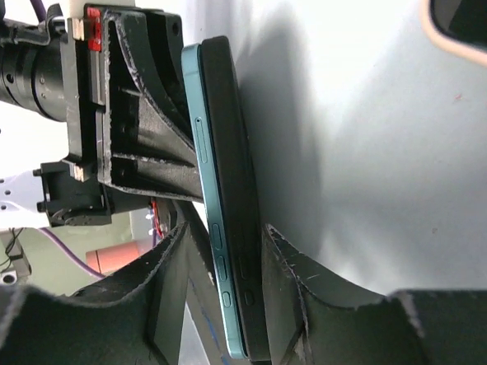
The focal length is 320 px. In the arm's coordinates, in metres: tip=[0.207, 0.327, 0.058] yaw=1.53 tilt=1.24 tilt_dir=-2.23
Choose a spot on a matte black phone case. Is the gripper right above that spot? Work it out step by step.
Matte black phone case: pixel (233, 160)
Where the gripper would land: (224, 228)
Offset right in the picture ≈ -0.006 m (as if seen from straight overhead; perspective puts the point's pixel right of the landing spot)
Offset up in the picture ≈ 0.030 m
Picture right, in the arm's axes = (cos(yaw), sin(yaw)) = (cos(1.53), sin(1.53)) = (0.041, 0.999)
Picture up, in the arm's axes = (-sin(yaw), cos(yaw)) = (-0.999, 0.041)
Move = offset right * picture right + offset up * picture up = -0.006 * (0.041, 0.999) + 0.030 * (-0.999, 0.041) = (-0.030, -0.005) m
New position = tip + move = (0.207, 0.327) + (-0.030, -0.005) = (0.177, 0.322) m
Length of the move = sqrt((-0.030)^2 + (-0.005)^2) = 0.030 m
Lined up (within 0.02 m)? 0.030 >= 0.02, so no
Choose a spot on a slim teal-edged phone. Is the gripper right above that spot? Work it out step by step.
Slim teal-edged phone: pixel (191, 63)
Where the gripper would land: (224, 228)
Offset right in the picture ≈ -0.025 m
Offset up in the picture ≈ 0.072 m
Picture right, in the arm's axes = (cos(yaw), sin(yaw)) = (cos(1.53), sin(1.53)) = (0.041, 0.999)
Picture up, in the arm's axes = (-sin(yaw), cos(yaw)) = (-0.999, 0.041)
Move = offset right * picture right + offset up * picture up = -0.025 * (0.041, 0.999) + 0.072 * (-0.999, 0.041) = (-0.073, -0.022) m
New position = tip + move = (0.207, 0.327) + (-0.073, -0.022) = (0.134, 0.305) m
Length of the move = sqrt((-0.073)^2 + (-0.022)^2) = 0.076 m
Lined up (within 0.02 m)? 0.076 >= 0.02, so no
